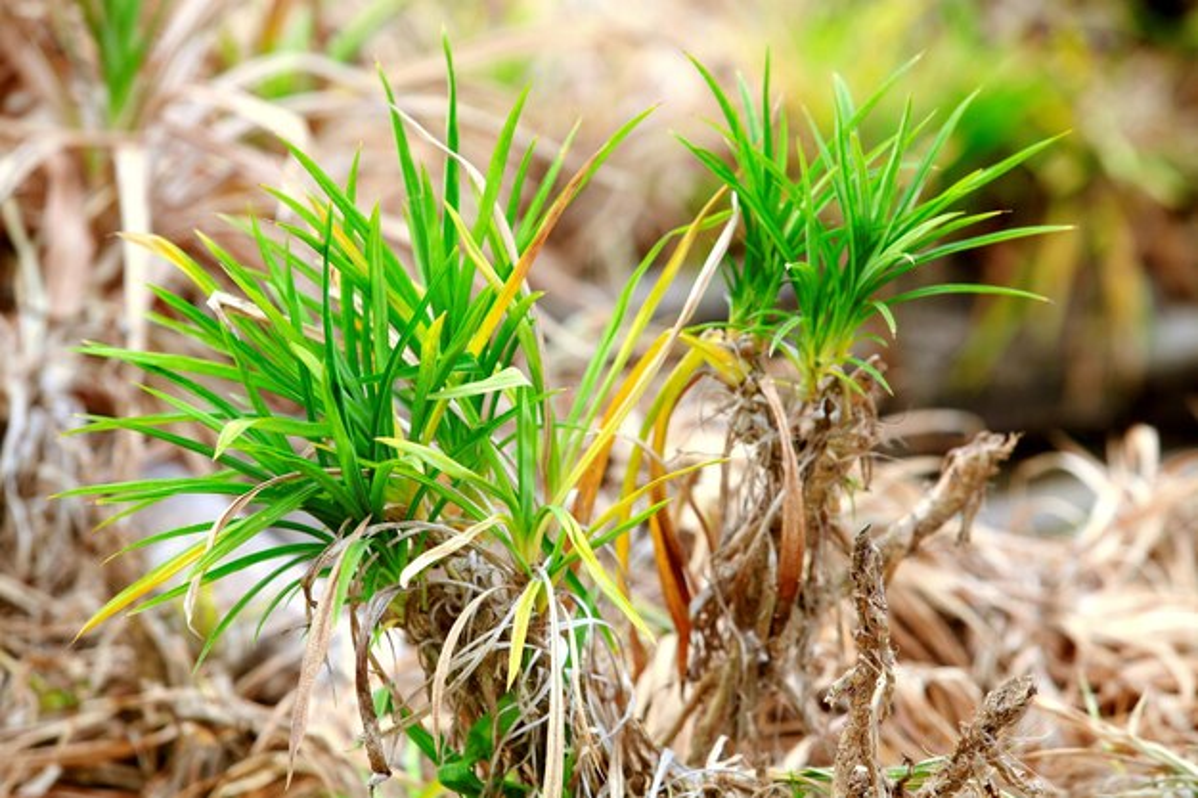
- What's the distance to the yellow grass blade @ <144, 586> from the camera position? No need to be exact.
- Around 33 inches.
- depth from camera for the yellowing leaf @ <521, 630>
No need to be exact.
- Around 32 inches.
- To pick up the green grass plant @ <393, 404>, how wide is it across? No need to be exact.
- Around 13 inches.
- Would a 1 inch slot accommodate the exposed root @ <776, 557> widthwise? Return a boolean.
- False
